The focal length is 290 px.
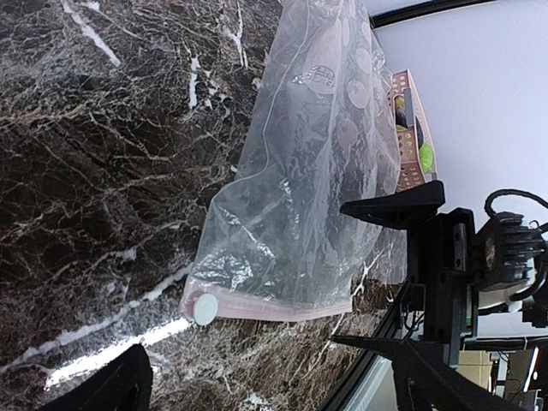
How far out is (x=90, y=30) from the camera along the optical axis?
11.7 centimetres

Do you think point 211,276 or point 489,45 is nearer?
point 211,276

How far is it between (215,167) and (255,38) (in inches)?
5.29

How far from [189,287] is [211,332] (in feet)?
0.12

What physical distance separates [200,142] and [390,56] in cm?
82.1

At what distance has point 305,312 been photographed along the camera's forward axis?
0.26 meters

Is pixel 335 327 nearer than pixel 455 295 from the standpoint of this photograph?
No

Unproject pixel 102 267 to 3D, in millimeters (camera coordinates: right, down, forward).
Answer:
(-78, 29, 122)

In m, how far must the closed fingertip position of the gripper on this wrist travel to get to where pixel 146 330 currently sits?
0.08

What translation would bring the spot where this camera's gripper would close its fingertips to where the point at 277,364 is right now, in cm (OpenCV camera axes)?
(0.7, 7.6, 12.7)

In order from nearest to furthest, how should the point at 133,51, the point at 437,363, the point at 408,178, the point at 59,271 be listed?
the point at 437,363, the point at 59,271, the point at 133,51, the point at 408,178

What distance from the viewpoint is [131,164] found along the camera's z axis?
13.9 centimetres

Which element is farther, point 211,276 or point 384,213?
point 384,213

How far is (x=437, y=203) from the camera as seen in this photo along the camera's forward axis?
0.19m

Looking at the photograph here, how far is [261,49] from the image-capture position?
9.37 inches

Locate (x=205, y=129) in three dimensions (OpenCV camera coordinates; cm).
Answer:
(-3.9, -4.9, 18.2)

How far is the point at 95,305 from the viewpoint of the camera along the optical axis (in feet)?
0.38

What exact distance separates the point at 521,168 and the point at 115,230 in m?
0.88

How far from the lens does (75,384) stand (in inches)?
3.93

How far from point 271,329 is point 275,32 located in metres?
0.27

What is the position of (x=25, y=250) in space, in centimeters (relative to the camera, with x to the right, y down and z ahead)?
(-10.1, 1.8, 9.3)

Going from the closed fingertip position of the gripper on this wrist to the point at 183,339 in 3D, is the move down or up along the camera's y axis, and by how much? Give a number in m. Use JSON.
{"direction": "down", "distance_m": 0.023}

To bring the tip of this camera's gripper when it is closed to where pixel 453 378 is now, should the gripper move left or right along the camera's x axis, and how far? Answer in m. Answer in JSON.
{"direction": "right", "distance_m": 0.049}

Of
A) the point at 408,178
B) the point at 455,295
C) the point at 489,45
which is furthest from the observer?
the point at 489,45

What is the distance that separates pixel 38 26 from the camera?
9.4 cm

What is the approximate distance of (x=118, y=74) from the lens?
0.13 meters

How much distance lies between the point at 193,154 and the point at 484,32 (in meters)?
0.90
